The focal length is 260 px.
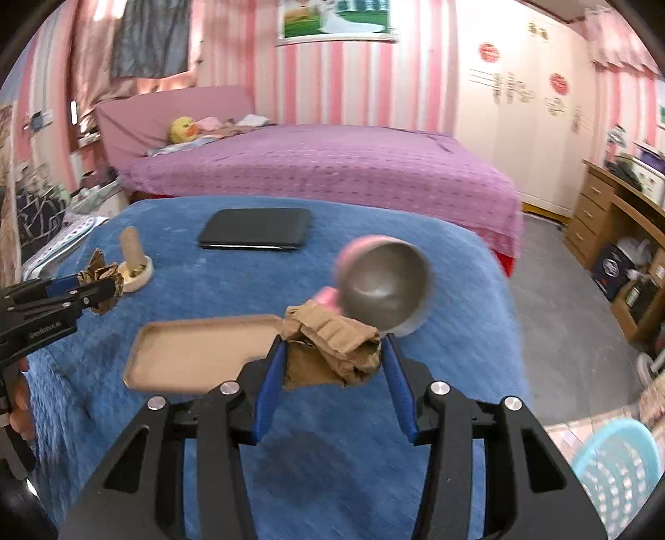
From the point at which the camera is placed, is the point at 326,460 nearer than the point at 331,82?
Yes

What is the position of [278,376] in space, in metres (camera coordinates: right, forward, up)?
(-0.022, 0.093, -0.041)

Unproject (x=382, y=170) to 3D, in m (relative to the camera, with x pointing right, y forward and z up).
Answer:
(0.169, 0.831, 0.355)

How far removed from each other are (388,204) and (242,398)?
888mm

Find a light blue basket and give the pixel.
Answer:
(619, 470)

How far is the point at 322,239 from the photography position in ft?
1.078

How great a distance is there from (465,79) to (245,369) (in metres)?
2.379

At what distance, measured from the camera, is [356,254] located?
0.182m

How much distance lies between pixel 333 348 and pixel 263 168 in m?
0.966

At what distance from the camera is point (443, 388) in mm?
72

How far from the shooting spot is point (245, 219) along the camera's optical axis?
345 mm

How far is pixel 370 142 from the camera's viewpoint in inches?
45.80

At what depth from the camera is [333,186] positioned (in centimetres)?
89.5

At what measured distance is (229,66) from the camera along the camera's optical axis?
1996 mm

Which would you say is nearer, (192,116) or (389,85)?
(192,116)

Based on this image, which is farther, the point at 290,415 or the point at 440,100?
the point at 440,100

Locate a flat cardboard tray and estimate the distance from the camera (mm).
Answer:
(195, 353), 187 mm

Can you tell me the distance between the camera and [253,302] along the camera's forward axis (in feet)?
0.798

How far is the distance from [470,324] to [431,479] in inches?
7.71

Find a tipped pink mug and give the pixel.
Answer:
(385,284)
